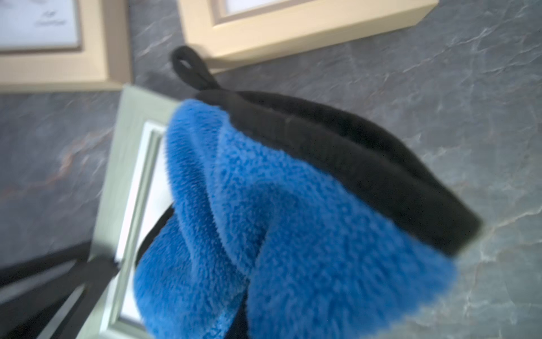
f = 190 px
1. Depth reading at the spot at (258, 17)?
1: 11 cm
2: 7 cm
1
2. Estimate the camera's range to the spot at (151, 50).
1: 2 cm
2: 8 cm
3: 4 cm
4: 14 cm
4
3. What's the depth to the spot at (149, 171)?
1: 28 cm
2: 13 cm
2
